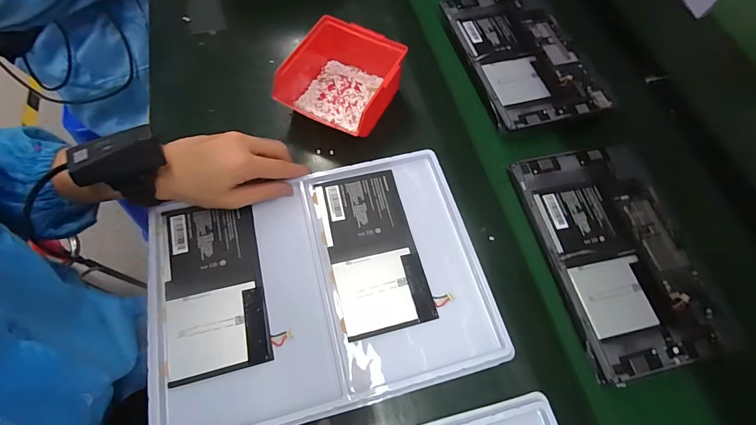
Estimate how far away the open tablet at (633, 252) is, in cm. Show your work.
Endpoints: (574, 151), (669, 369)
True size: about 26.3 cm
Size in pixels = sqrt((669 - 574)^2 + (369 - 151)^2) = 238 px
Focal length: about 380 px
Distance from the camera = focal length * true size / size in pixels = 380 * 26.3 / 238 = 42.0 cm
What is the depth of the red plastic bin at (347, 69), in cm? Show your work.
Endpoints: (288, 55), (392, 101)
True size: about 14.2 cm
Size in pixels = sqrt((392 - 288)^2 + (101 - 55)^2) = 114 px
Distance from the camera = focal length * true size / size in pixels = 380 * 14.2 / 114 = 47.3 cm
